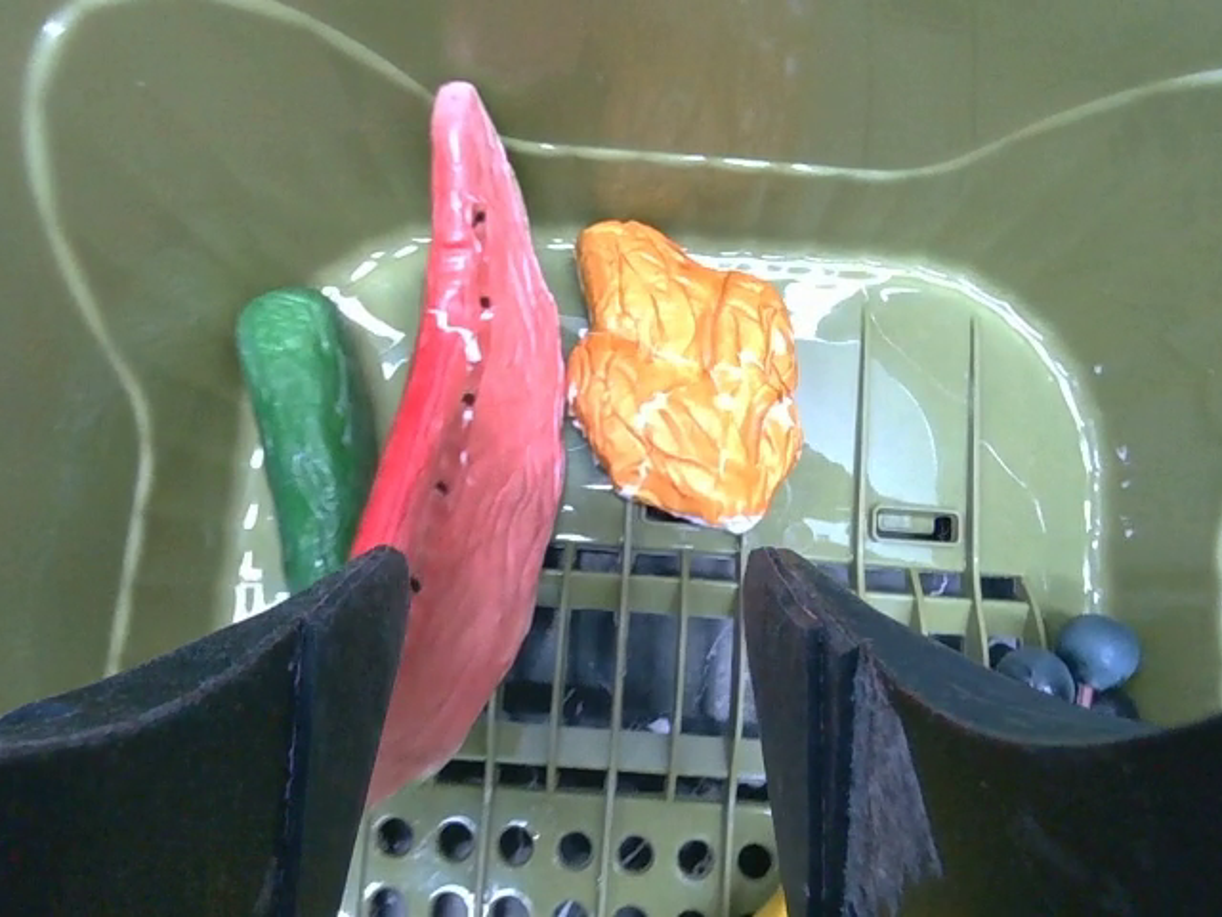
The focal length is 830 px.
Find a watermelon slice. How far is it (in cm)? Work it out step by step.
Position in the image: (464, 497)
Opposite edges: (406, 783), (518, 188)
Size in the image = √((518 − 406)² + (783 − 188)²) = 605 px
True size ≈ 13.2 cm
Depth = focal length × true size / size in the image = 830 × 13.2 / 605 = 18.1 cm
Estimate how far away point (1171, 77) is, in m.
0.151
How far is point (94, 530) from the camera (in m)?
0.170
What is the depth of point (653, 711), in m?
0.222
